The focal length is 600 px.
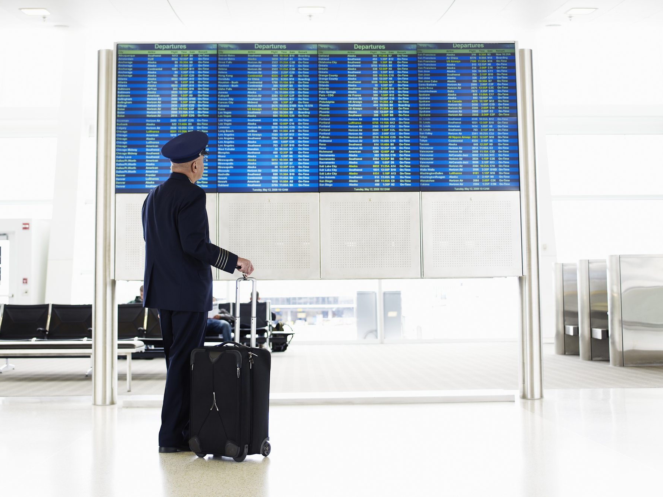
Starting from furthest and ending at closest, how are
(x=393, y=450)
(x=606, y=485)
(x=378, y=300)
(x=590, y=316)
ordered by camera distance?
1. (x=378, y=300)
2. (x=590, y=316)
3. (x=393, y=450)
4. (x=606, y=485)

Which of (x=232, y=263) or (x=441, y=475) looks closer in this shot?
(x=441, y=475)

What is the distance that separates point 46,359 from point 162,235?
7.46 meters

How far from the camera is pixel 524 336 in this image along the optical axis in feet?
17.1

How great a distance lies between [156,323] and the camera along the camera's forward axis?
26.7ft

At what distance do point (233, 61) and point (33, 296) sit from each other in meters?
8.72

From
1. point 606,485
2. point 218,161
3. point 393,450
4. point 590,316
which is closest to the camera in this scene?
point 606,485

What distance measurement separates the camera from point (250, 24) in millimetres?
9324

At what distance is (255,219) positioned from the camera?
5.12 m

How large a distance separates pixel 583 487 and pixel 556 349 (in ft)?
24.8

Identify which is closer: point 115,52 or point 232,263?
point 232,263

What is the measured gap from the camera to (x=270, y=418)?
4.38m

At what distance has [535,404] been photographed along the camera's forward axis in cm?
485

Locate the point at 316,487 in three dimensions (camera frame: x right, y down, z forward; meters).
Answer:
(-0.07, 1.09, 2.73)

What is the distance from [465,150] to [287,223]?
1691 mm

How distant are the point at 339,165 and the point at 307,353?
19.1 ft

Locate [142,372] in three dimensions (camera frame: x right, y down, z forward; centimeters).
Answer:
(-254, 167, 801)

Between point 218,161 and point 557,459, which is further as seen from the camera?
point 218,161

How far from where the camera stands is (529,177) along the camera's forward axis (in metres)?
5.28

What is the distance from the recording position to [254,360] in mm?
3275

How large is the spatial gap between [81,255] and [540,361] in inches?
399

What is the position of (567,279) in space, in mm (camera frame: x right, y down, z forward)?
(3761, 500, 9619)

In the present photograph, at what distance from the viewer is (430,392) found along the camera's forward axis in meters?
5.21
